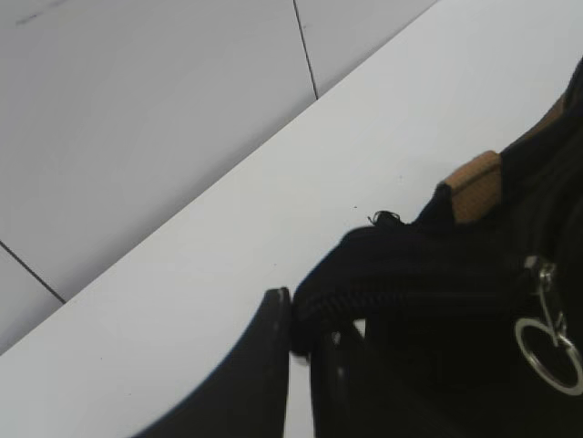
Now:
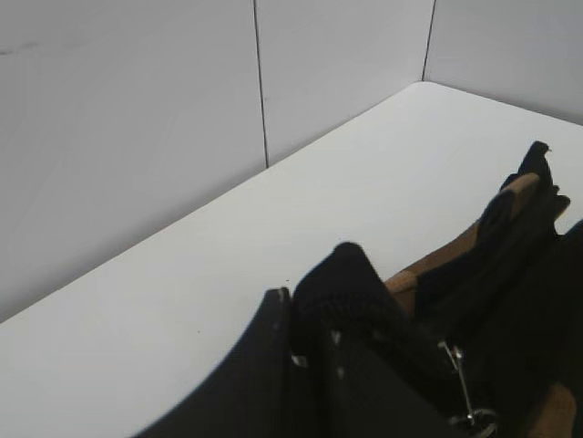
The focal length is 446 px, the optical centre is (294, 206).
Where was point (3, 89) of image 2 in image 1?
[45, 52]
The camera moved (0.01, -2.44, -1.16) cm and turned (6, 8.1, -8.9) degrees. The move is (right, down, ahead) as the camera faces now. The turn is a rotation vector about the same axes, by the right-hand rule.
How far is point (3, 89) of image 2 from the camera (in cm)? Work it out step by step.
In image 1: (45, 52)
Lens distortion: small
With the camera's turn undone = (45, 52) rotated by (-6, -8.1, 8.9) degrees = (-8, 48)
Parallax in y = 48 − 89 = -41 px
Pixels from centre = 48 − 206 = -158 px
Depth = (focal length × move down − pixels from centre × move ahead) ÷ parallax = (446 × (-2.44) − (-158) × (-1.16)) ÷ (-41) = (-1088.24 − 183.28) ÷ (-41) = -1271.52 ÷ (-41) = 31.0 cm
